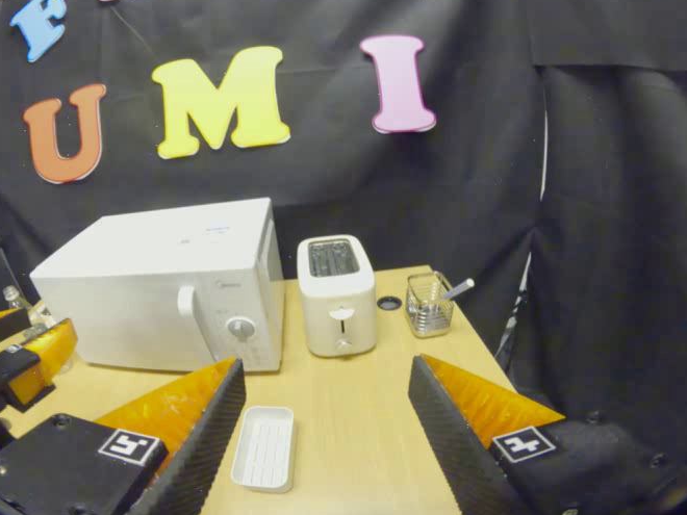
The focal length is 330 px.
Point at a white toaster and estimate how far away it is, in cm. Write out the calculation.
Pixel: (335, 275)
Endpoints: (302, 300), (373, 291)
Apparent size = √((373 - 302)² + (300 - 291)²) = 72 px
True size ≈ 11.3 cm
Depth = focal length · true size / apparent size = 330 · 11.3 / 72 = 51.8 cm
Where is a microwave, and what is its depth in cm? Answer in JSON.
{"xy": [164, 280], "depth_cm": 42.6}
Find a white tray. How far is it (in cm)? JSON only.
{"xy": [261, 467], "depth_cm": 32.8}
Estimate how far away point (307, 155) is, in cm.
83.4
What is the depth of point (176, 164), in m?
0.826
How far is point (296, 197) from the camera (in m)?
0.869
